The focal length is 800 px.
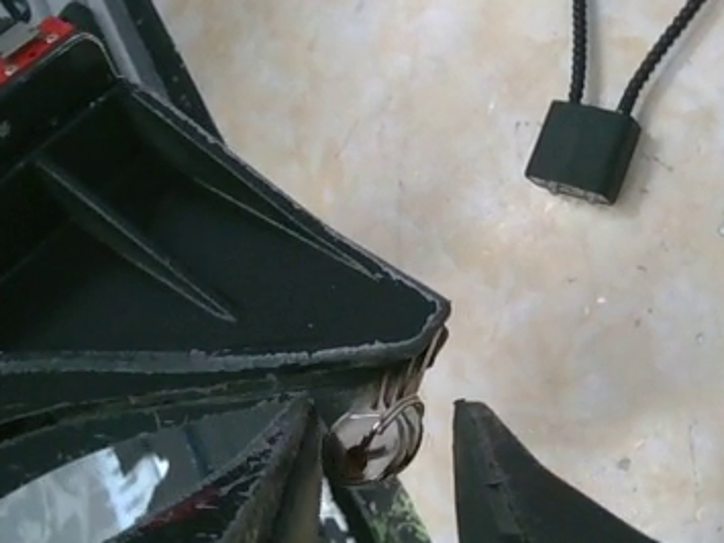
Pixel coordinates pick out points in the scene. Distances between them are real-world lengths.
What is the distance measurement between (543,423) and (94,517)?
26.2 centimetres

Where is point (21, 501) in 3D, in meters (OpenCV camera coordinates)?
(-0.198, 0.134, 0.469)

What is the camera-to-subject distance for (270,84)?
414 mm

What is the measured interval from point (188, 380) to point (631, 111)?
0.212 meters

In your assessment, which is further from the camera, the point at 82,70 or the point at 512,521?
the point at 82,70

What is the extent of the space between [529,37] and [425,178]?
0.236ft

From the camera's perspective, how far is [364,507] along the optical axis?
0.343 meters

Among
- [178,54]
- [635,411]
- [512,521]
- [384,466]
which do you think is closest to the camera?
[512,521]

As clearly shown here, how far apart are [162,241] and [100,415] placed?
0.034 metres

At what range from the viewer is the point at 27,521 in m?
0.464

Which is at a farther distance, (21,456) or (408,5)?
(408,5)

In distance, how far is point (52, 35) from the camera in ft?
0.505

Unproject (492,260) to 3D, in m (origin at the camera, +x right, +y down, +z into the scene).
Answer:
(0.053, -0.004, 0.321)

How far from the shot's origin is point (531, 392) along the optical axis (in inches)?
11.88

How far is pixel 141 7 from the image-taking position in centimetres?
49.7

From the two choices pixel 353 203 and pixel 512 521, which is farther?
pixel 353 203

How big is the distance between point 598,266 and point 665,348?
0.129 ft

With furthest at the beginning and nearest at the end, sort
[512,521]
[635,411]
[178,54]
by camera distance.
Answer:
[178,54]
[635,411]
[512,521]

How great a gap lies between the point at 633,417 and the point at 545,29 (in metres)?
0.159

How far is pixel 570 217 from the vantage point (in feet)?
0.997

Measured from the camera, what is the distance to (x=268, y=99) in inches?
16.21

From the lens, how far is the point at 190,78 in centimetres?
45.7

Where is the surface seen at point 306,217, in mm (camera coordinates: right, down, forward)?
(-10, -10, 152)
